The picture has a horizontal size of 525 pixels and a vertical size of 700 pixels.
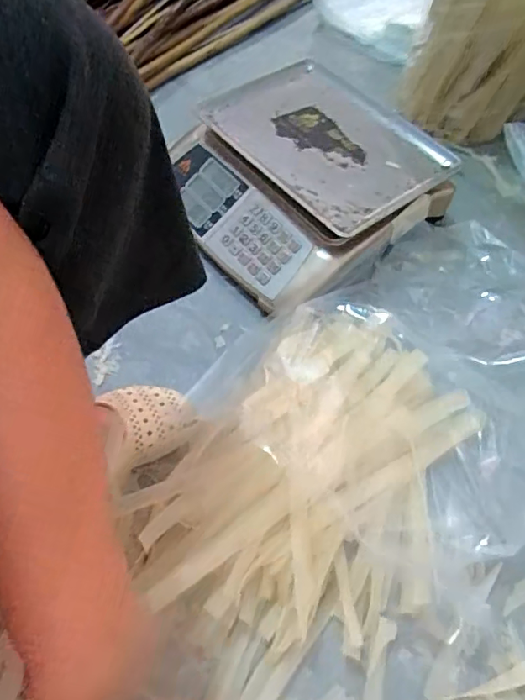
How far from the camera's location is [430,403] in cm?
58.7

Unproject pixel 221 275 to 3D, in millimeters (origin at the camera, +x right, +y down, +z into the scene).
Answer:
(-58, -106, 735)

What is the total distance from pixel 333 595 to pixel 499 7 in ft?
2.652

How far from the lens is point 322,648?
1.695 ft

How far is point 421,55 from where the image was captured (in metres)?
0.846

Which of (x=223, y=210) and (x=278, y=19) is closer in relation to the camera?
(x=223, y=210)

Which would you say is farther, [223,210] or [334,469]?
[223,210]

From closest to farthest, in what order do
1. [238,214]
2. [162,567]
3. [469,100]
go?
[162,567]
[238,214]
[469,100]

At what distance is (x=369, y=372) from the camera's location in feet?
1.953

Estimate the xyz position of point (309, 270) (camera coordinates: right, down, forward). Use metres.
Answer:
(0.062, -0.105, 0.681)

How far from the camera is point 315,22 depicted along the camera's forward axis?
1115 mm

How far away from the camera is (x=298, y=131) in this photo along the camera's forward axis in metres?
0.763

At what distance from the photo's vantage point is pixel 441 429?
58.1 centimetres

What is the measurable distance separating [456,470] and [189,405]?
0.303 meters

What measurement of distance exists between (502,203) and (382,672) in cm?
71.8

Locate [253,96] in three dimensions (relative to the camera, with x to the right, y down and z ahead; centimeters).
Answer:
(-1.4, -39.3, 79.4)

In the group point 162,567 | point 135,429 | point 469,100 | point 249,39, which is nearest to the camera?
point 162,567

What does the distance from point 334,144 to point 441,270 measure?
238 mm

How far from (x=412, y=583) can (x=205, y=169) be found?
58.5 centimetres

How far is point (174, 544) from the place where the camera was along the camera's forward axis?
0.502 metres

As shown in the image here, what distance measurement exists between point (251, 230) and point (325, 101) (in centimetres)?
25.9

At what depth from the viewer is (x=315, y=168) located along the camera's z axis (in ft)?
2.400

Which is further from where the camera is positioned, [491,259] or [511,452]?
[491,259]
